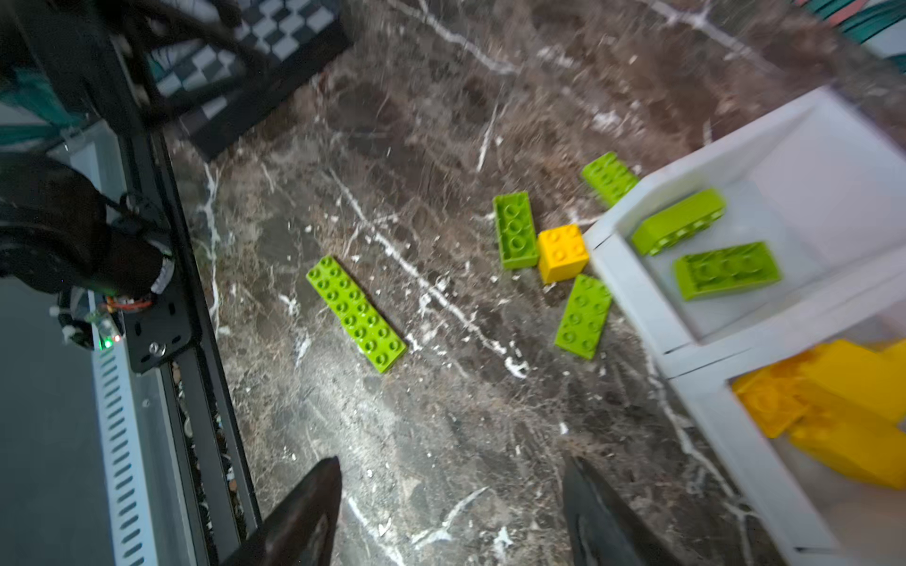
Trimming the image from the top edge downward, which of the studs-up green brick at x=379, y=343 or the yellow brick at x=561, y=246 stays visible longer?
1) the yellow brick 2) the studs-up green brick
2
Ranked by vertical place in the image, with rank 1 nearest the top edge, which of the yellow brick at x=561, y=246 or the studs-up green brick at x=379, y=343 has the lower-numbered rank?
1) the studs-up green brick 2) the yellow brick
2
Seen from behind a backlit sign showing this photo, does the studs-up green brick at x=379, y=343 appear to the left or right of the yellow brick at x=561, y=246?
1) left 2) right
2
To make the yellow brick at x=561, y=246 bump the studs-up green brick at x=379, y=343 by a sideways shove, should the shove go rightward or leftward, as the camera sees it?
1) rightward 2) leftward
2
